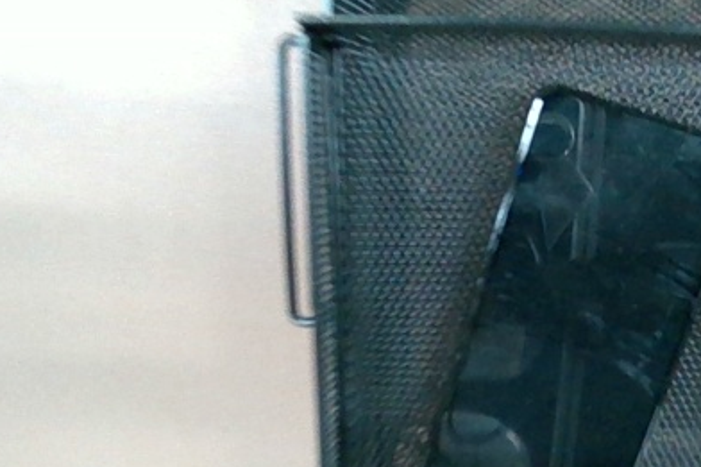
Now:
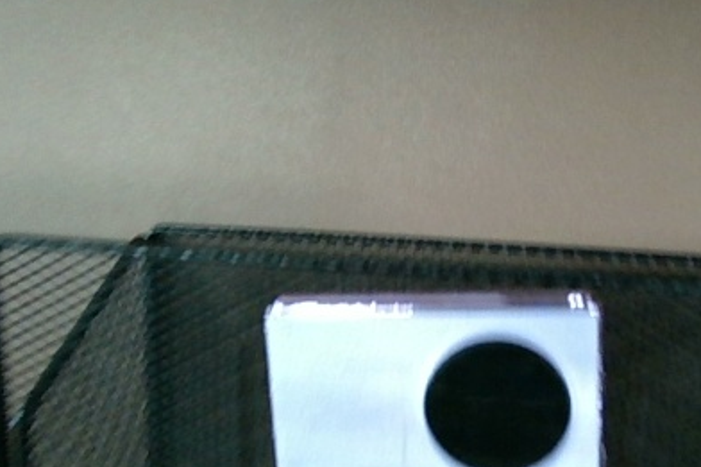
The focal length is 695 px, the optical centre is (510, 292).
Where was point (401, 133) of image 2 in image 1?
out of view
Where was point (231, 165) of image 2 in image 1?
out of view
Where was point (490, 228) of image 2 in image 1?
out of view
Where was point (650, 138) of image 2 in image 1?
out of view
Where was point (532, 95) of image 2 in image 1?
out of view
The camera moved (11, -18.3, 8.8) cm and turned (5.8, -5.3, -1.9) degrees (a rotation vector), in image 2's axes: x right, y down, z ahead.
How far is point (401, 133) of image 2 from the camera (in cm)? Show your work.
Same point in image 1: out of view, so can't triangulate
Depth ≈ 22.9 cm
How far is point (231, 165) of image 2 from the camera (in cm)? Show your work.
Same point in image 1: out of view, so can't triangulate
Depth ≈ 23.5 cm
